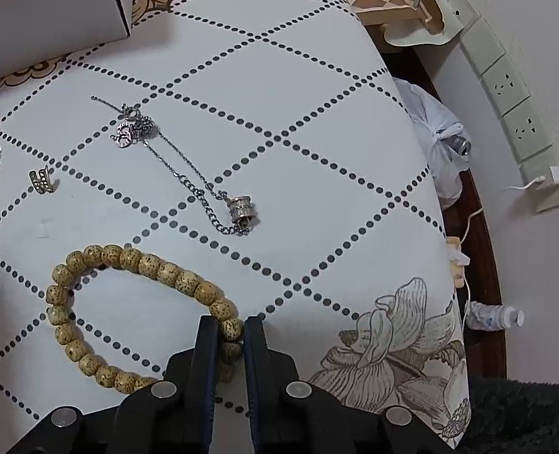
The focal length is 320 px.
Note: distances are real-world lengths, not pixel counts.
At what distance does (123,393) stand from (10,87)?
18.8cm

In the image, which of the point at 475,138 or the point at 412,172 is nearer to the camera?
the point at 412,172

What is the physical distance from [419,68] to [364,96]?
2.156 feet

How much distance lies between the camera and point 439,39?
522mm

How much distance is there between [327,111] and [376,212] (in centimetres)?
5.5

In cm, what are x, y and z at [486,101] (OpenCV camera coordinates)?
(41.1, -24.3, 50.5)

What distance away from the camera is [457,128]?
49.7 cm

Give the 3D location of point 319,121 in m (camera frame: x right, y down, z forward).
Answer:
(0.021, -0.051, 0.153)

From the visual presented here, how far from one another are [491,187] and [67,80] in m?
0.686

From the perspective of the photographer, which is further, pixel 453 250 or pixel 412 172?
pixel 453 250

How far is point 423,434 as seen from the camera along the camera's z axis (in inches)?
2.21

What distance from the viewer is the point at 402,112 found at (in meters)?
0.164

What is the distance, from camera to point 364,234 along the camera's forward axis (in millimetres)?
144

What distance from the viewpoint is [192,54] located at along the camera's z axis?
153 millimetres

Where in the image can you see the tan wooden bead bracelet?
[122, 257]

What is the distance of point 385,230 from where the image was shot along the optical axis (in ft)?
0.478

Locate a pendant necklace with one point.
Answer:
(179,164)

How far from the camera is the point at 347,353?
131mm

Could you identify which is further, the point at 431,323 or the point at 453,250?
the point at 453,250
